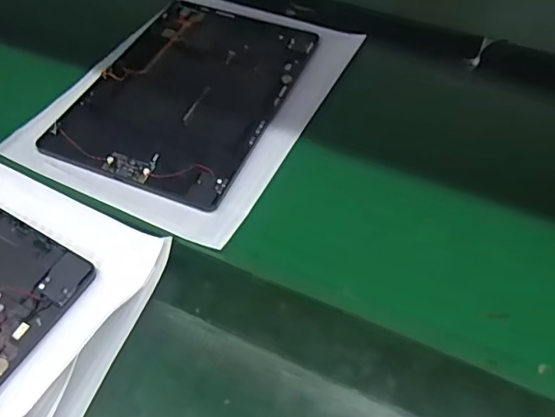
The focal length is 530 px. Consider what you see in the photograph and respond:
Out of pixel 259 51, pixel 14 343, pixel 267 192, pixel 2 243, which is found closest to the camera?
pixel 14 343

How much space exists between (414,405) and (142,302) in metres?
0.160

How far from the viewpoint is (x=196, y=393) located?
0.293m

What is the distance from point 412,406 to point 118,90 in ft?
1.083

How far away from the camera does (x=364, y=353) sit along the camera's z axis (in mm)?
311

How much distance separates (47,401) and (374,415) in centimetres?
17.3

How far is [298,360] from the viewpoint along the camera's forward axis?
30.7 centimetres

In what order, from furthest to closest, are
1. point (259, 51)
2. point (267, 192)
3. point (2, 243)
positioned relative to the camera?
point (259, 51) > point (267, 192) > point (2, 243)

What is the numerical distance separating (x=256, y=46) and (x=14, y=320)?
32.2 centimetres

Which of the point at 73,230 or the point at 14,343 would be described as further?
the point at 73,230

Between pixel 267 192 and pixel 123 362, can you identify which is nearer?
pixel 123 362

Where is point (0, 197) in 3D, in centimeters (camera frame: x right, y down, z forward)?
(-18.1, -0.7, 33.4)

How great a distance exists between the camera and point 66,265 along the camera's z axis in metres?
0.308

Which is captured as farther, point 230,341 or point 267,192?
point 267,192

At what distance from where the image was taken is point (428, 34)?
52.5 cm

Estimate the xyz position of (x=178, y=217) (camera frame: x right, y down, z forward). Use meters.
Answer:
(-0.068, 0.006, 0.361)

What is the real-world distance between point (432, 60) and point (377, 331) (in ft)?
1.017

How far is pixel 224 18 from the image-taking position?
522 mm

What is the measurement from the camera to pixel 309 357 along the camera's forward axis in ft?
1.012

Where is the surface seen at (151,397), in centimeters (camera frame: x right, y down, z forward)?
(-7.0, 10.5, 28.9)

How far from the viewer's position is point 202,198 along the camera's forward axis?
0.375m

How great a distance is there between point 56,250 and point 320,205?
18.1cm

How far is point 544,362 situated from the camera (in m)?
0.325
